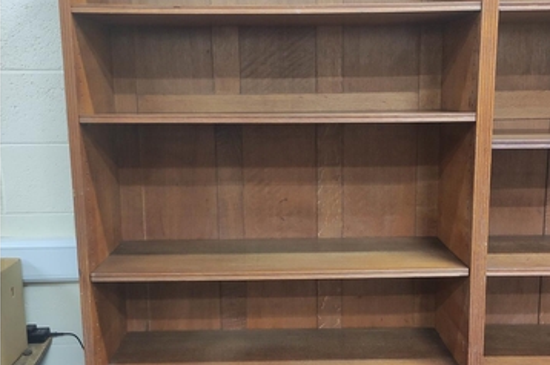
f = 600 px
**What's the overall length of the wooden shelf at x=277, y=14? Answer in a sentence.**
I'd guess 1.00 meters.

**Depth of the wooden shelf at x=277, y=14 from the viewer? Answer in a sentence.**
Its depth is about 1.47 meters.

